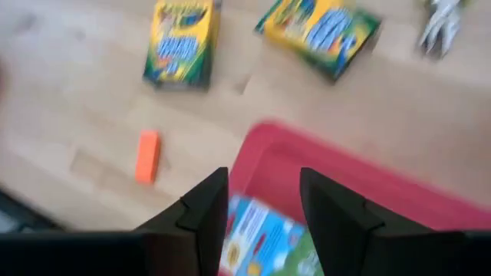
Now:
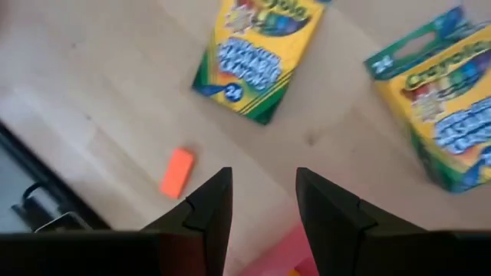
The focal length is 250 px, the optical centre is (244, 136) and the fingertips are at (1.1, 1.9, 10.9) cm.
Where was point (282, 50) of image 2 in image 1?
[196, 33]
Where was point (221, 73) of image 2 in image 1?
[161, 60]
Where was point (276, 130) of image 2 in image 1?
[214, 93]
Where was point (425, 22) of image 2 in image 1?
out of view
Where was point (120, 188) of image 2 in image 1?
[103, 197]
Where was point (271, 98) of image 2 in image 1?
[197, 61]
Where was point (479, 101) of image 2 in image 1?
[322, 17]
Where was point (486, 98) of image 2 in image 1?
[323, 14]
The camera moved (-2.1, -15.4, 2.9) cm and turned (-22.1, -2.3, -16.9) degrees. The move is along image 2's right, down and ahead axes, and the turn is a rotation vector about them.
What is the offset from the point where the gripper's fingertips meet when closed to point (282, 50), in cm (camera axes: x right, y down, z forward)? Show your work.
Match in image 1: (196, 33)
Lens distortion: small
With the camera's turn undone = (196, 33) rotated by (22.1, 2.3, 16.9) degrees = (252, -120)
Disparity in y = -120 - 50 = -170 px
Pixels from centre = -120 - 136 = -256 px
Depth = (focal length × move down - pixels from centre × move ahead) / disparity = (250 × (-15.4) - (-256) × 2.9) / (-170) = (-3850 - (-742.4)) / (-170) = -3107.6 / (-170) = 18.3 cm
Right of the camera = (x - centre x) × depth / focal length = (282 - 244) × 18.3 / 250 = 2.8 cm
Down from the camera = (y - centre y) × depth / focal length = (50 - 136) × 18.3 / 250 = -6.3 cm
From the fingertips = (right, down, depth) - fingertips = (2.8, -6.3, 18.3) - (1.1, 1.9, 10.9) = (1.7, -8.2, 7.4) cm
Between the fingers? no
